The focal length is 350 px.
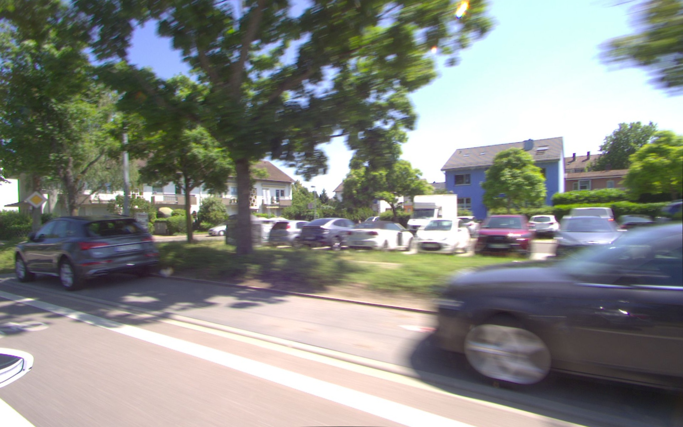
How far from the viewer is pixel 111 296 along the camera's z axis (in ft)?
23.6

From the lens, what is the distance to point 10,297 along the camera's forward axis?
24.2ft

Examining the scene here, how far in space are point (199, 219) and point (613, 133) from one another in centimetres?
7510

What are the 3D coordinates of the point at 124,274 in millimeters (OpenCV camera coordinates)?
(-6161, 1484, 9898)

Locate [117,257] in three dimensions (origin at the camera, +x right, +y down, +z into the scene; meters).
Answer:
(-5.17, 0.82, 8.06)

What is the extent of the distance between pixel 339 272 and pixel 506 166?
26.8 meters

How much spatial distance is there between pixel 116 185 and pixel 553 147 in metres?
44.7

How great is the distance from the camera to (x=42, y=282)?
9042 millimetres

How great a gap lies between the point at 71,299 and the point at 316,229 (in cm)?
992

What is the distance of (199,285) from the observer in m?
7.96

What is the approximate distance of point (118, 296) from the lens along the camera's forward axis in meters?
7.15

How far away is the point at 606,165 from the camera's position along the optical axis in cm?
5788

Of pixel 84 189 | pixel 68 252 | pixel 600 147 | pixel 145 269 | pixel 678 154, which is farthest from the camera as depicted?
pixel 600 147

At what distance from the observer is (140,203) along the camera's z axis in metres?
31.7

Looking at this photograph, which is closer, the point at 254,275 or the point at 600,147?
the point at 254,275

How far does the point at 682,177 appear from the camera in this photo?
71.0 ft

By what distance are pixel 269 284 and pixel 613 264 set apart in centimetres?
611

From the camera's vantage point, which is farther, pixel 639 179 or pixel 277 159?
pixel 639 179

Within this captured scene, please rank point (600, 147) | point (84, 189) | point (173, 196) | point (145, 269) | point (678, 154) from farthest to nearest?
point (600, 147), point (173, 196), point (84, 189), point (678, 154), point (145, 269)

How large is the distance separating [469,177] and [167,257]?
42511mm

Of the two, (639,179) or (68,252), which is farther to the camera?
(639,179)

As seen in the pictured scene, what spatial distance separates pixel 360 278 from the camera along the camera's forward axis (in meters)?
7.52

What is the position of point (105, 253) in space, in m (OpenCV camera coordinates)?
(-5.35, 0.73, 7.90)
